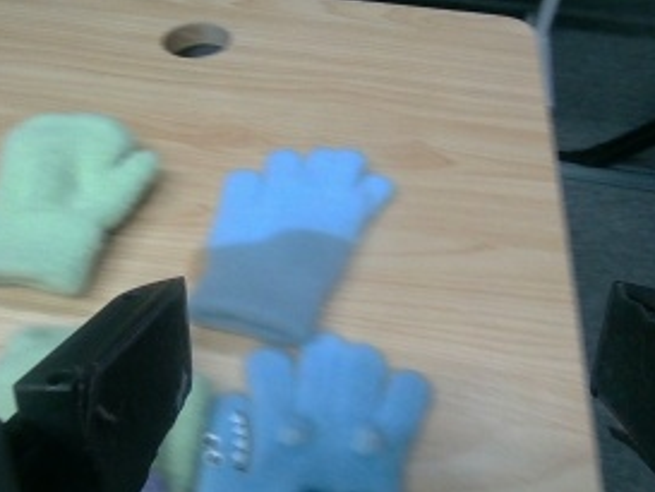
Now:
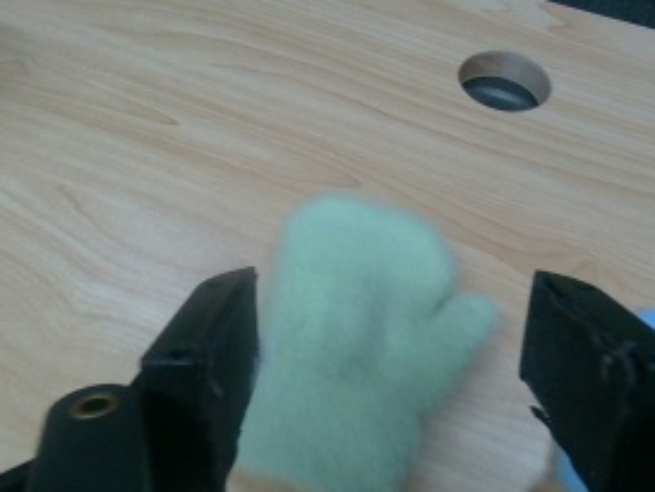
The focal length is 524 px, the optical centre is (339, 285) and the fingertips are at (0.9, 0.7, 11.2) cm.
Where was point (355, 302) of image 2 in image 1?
[55, 169]
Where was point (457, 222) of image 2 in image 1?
[153, 127]
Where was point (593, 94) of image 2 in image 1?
[263, 39]
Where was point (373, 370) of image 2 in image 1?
[66, 204]
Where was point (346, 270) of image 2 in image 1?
[46, 150]
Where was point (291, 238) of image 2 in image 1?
[8, 142]
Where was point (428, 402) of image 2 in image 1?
[107, 219]
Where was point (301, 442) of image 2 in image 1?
[10, 249]
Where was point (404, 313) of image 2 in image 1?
[89, 169]
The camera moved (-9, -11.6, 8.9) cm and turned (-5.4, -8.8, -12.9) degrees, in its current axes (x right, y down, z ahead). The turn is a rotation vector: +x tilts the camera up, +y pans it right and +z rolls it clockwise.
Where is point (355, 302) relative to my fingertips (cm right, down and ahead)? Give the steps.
Same point in image 1: (55, 169)
Lens distortion: small
Corrected for the turn = (55, 169) rotated by (5.4, 8.8, 12.9) degrees = (181, 75)
Shift in y = 75 - 302 = -227 px
Pixels from centre = 75 - 285 = -210 px
Depth = (focal length * move down - pixels from centre * move ahead) / shift = (524 * (-11.6) - (-210) * 8.9) / (-227) = (-6078.4 - (-1869)) / (-227) = -4209.4 / (-227) = 18.5 cm
Right of the camera = (x - centre x) * depth / focal length = (355 - 339) * 18.5 / 524 = 0.6 cm
Down from the camera = (y - centre y) * depth / focal length = (302 - 285) * 18.5 / 524 = 0.6 cm
Offset = (right, down, depth) - fingertips = (0.6, 0.6, 18.5) - (0.9, 0.7, 11.2) = (-0.3, -0.1, 7.3) cm
Would closing now pinch that exact spot? no
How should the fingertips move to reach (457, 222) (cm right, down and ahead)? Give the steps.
Same point in image 1: (153, 127)
Lens distortion: small
Corrected for the turn = (153, 127) rotated by (5.4, 8.8, 12.9) degrees = (279, 49)
Shift in x = 279 - 457 = -178 px
Pixels from centre = 279 - 339 = -60 px
Depth = (focal length * move right - pixels from centre * move ahead) / shift = (524 * (-9) - (-60) * 8.9) / (-178) = (-4716 - (-534)) / (-178) = -4182 / (-178) = 23.5 cm
Right of the camera = (x - centre x) * depth / focal length = (457 - 339) * 23.5 / 524 = 5.3 cm
Down from the camera = (y - centre y) * depth / focal length = (222 - 285) * 23.5 / 524 = -2.8 cm
Offset = (right, down, depth) - fingertips = (5.3, -2.8, 23.5) - (0.9, 0.7, 11.2) = (4.4, -3.5, 12.3) cm
Would closing now pinch that exact spot? no
